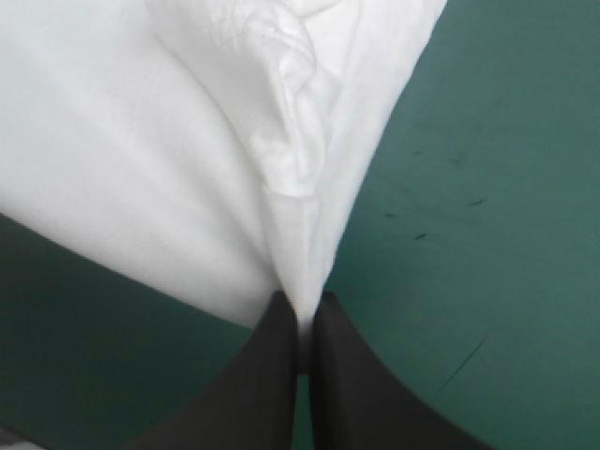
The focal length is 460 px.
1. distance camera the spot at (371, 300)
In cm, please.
About 23.7 cm.
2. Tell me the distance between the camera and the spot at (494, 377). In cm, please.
About 23.6 cm.
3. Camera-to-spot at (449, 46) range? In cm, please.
About 23.1 cm.
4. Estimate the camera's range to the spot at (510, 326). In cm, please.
About 23.5 cm.
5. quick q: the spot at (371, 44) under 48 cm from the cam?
Yes.
